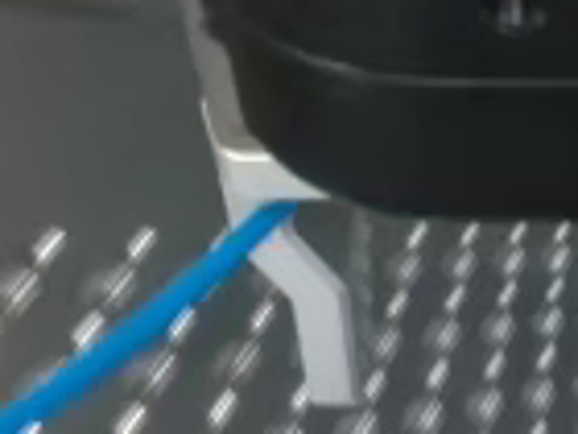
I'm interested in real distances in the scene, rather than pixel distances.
measured distance the spot at [84, 328] to the spot at [547, 179]: 162 millimeters
camera-to-spot at [427, 374] distance: 280 millimeters
d_depth(the spot at [410, 374], the spot at [547, 179]): 186 millimeters
measured depth of the spot at [493, 59]: 82 millimeters
